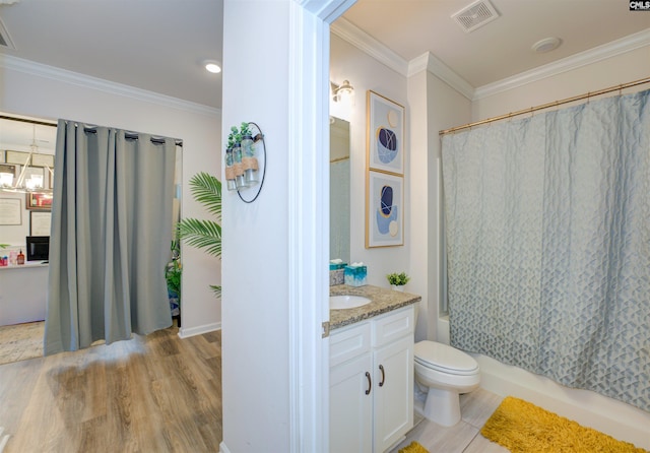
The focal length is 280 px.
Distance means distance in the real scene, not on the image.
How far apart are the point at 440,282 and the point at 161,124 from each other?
3.19 meters

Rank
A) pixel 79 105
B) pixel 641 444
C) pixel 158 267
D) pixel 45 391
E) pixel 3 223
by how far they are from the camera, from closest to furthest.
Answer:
1. pixel 641 444
2. pixel 45 391
3. pixel 79 105
4. pixel 158 267
5. pixel 3 223

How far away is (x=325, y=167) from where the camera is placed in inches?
39.4

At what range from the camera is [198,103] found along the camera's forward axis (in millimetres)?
3070

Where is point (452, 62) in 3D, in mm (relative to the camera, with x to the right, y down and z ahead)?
(1077, -1386, 2332)

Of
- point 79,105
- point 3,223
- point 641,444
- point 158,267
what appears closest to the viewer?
point 641,444

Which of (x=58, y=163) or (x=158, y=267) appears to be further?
(x=158, y=267)

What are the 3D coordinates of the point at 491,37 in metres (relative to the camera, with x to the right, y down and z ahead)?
(1.22, -1.39, 2.02)

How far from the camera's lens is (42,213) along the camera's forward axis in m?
4.01

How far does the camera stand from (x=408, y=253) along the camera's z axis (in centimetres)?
238

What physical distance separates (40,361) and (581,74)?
5.32 metres

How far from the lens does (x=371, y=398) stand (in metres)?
1.35

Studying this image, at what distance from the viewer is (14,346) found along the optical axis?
109 inches

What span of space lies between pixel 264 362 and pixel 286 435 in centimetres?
26

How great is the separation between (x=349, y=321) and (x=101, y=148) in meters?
2.82

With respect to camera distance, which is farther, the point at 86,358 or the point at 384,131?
the point at 86,358

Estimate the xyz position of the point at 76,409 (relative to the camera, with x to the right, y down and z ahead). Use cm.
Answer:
(-167, 123, 186)

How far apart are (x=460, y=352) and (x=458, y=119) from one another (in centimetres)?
207

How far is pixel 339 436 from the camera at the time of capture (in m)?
1.22

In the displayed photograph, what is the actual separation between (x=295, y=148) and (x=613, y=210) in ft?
6.58

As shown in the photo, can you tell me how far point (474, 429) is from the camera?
172 cm

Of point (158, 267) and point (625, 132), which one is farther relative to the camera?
point (158, 267)

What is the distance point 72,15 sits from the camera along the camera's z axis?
1.75 meters
